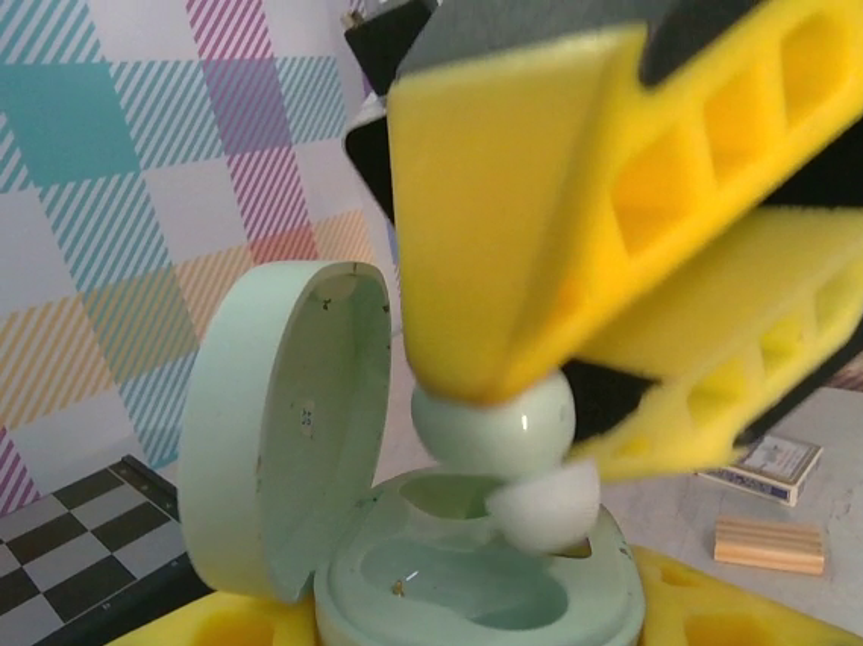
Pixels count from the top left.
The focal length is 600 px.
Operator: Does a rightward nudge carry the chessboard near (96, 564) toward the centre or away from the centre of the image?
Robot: toward the centre
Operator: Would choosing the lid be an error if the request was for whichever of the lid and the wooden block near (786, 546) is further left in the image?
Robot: no
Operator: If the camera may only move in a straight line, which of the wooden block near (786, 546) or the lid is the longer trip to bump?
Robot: the wooden block
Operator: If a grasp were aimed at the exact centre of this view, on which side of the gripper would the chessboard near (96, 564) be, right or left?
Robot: left
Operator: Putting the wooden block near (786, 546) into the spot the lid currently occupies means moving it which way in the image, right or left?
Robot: left
